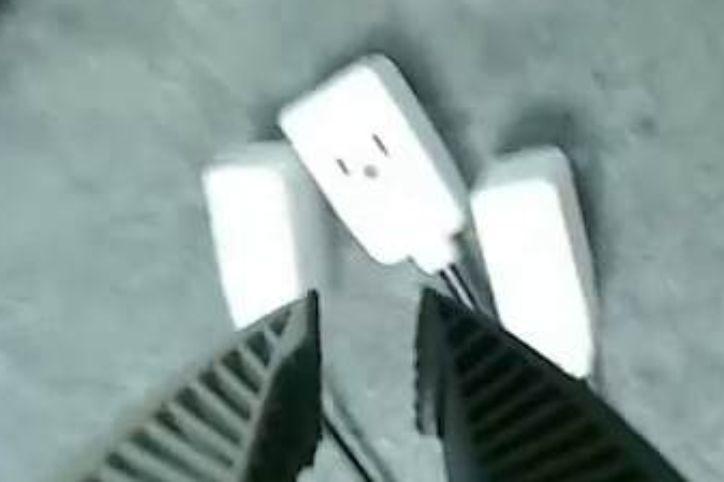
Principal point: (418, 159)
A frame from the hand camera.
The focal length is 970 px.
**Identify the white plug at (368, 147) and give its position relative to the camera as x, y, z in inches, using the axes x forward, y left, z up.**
(9.8, 0.5, 0.1)

